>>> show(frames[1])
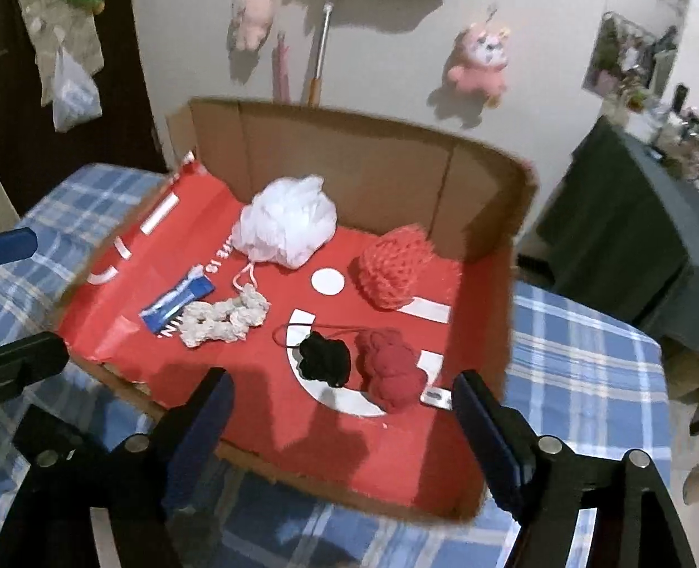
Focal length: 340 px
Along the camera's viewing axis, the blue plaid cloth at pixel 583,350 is 11.7 in out.
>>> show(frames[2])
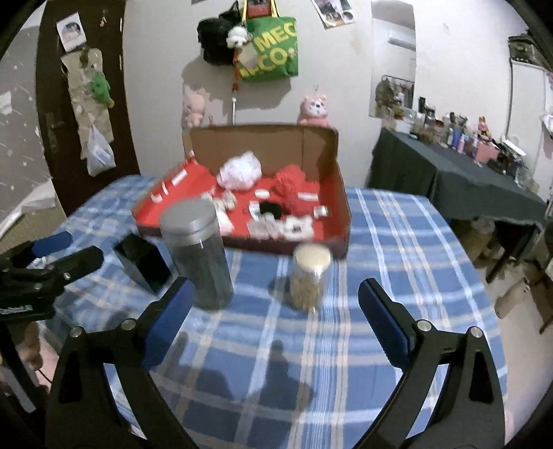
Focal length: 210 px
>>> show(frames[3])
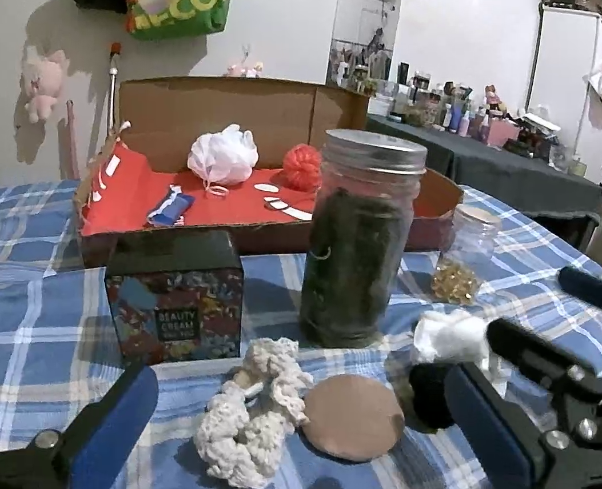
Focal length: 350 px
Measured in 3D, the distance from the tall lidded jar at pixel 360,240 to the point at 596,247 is 91.1 in.
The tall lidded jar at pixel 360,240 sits 7.1 in from the camera.
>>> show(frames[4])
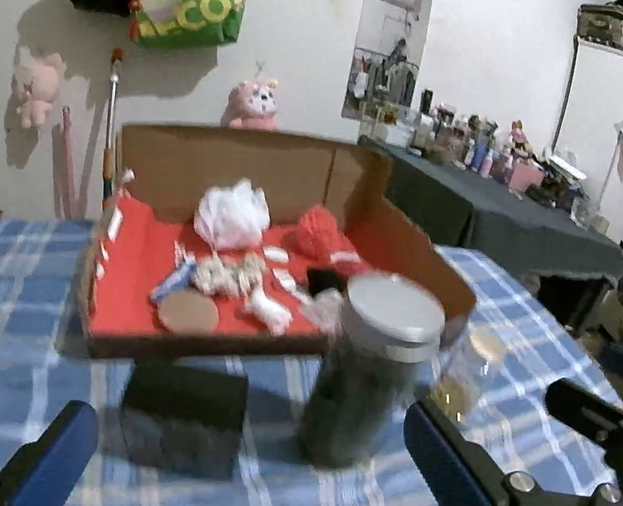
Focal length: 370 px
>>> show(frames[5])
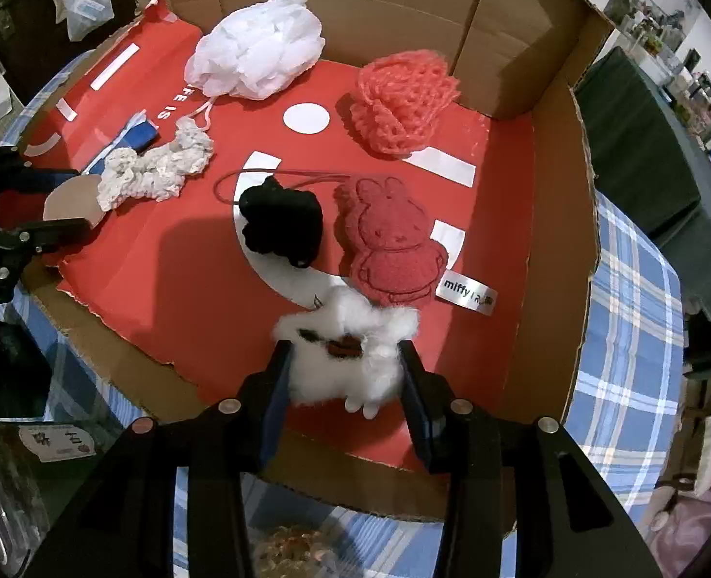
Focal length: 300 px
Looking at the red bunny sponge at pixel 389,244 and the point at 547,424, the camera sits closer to the point at 547,424.
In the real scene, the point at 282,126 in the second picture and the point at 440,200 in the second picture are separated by 25.2 in, point to point.
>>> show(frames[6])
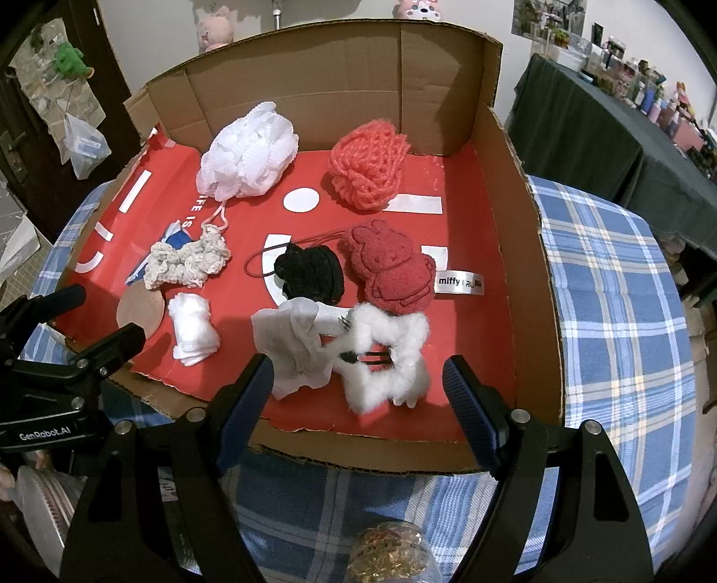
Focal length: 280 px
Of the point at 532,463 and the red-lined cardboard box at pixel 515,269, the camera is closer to the point at 532,463.
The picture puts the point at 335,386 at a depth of 5.9 in.
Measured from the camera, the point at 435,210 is 8.4 in away.
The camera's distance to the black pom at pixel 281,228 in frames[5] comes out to 5.1 in.
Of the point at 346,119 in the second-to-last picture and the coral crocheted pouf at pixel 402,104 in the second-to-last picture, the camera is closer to the coral crocheted pouf at pixel 402,104 in the second-to-last picture.
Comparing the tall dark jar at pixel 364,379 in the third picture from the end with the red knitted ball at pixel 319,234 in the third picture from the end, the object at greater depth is the red knitted ball.
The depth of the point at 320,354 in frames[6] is 5.6 in.
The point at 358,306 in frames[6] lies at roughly 6.3 in from the camera.
